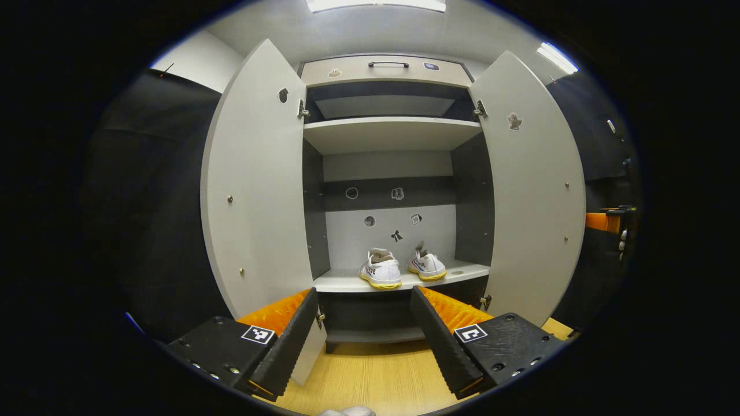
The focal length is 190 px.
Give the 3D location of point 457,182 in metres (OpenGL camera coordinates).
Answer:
(0.315, 0.114, -0.605)

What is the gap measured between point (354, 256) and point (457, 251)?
391 millimetres

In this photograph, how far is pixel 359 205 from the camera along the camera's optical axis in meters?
0.65

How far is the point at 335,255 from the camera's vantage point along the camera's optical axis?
65.3 cm

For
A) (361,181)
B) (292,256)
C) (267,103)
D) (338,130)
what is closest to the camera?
(267,103)

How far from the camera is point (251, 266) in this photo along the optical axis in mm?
196

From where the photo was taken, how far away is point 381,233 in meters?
0.65

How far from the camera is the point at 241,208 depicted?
0.625ft

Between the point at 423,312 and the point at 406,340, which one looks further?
the point at 406,340

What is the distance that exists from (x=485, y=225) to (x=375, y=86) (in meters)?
0.53

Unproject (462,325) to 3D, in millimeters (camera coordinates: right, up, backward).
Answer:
(56, -79, -81)

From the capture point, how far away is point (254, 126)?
19.9 centimetres

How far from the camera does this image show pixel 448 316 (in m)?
0.10

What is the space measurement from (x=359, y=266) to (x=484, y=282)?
1.430 ft

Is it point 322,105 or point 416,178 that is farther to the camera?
point 416,178

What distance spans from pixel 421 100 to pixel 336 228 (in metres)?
0.58

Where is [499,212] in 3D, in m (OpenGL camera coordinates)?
(0.299, -0.004, -0.347)

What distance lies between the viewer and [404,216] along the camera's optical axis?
654mm

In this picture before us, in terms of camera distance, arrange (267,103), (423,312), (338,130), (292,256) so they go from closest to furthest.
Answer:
(423,312) < (267,103) < (292,256) < (338,130)

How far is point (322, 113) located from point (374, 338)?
86.9 centimetres

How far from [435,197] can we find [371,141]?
32.7 centimetres

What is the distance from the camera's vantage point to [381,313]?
23.80 inches
